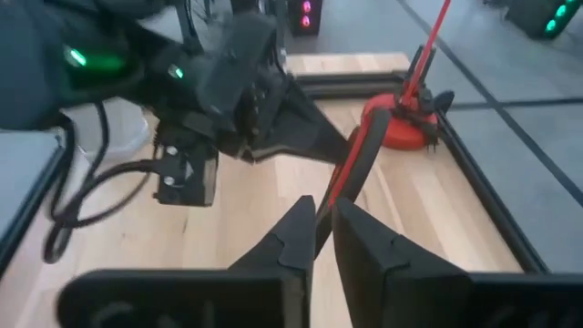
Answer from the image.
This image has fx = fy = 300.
In the depth comparison of the surface at (239,204) and the surface at (354,122), the closer one is the surface at (239,204).
The range from the camera to the surface at (322,66) is 73.1cm.
The image puts the surface at (240,87) at a depth of 14.3cm.
Checking the surface at (537,78) against the surface at (531,206), the farther from the camera turns out to be the surface at (537,78).
The range from the camera to the surface at (303,211) is 8.7cm.
